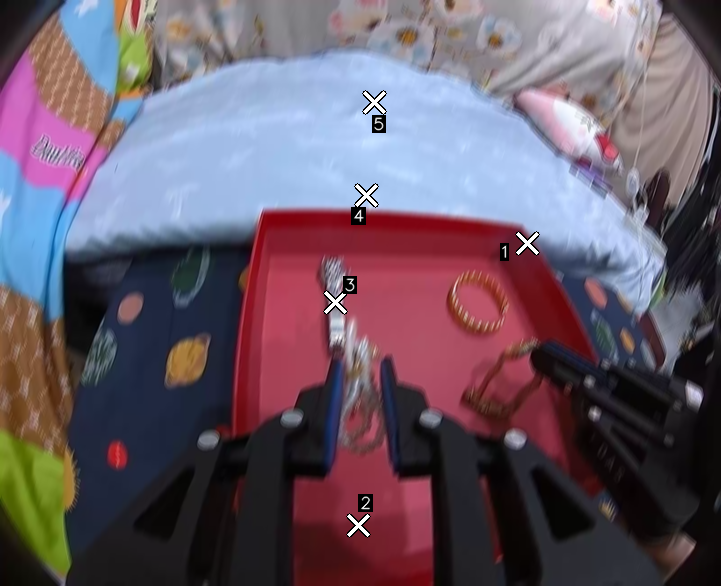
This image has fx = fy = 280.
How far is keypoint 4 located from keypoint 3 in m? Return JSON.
{"estimate_m": 0.106}
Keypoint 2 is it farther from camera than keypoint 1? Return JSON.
{"estimate": false}
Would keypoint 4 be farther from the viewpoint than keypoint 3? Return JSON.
{"estimate": true}
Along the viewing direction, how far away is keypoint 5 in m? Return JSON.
{"estimate_m": 0.454}
